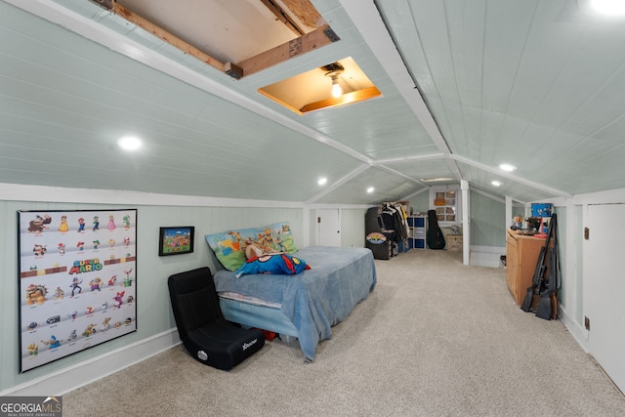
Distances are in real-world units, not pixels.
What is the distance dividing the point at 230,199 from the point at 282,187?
0.76 metres

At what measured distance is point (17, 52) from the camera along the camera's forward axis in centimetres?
116

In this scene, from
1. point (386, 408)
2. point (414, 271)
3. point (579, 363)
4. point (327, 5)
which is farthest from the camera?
point (414, 271)

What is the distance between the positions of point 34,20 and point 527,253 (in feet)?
15.9

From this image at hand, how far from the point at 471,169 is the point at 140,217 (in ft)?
14.7

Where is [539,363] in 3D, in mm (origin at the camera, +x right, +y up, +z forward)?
(1948, -1332, 2375)

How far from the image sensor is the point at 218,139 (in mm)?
2279

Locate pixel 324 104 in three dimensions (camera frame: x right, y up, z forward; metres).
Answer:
(0.10, 0.84, 2.23)

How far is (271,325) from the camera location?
2.73m

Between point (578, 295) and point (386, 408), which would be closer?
point (386, 408)

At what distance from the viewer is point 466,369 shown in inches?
90.8

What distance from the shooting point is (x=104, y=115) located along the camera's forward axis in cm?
163

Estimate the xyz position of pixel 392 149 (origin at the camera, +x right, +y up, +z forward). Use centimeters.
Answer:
(100, 74, 349)

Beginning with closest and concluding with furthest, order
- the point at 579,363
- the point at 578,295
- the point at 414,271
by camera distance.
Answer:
the point at 579,363 < the point at 578,295 < the point at 414,271

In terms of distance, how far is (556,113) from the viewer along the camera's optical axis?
1.15m

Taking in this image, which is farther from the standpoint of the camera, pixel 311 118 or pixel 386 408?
pixel 311 118

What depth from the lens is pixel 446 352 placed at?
2.59m

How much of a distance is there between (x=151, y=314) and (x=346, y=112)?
102 inches

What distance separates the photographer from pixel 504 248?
309 inches

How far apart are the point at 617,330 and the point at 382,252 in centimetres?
491

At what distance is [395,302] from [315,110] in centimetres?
296

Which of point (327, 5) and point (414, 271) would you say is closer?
point (327, 5)

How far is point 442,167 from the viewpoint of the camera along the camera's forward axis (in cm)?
479
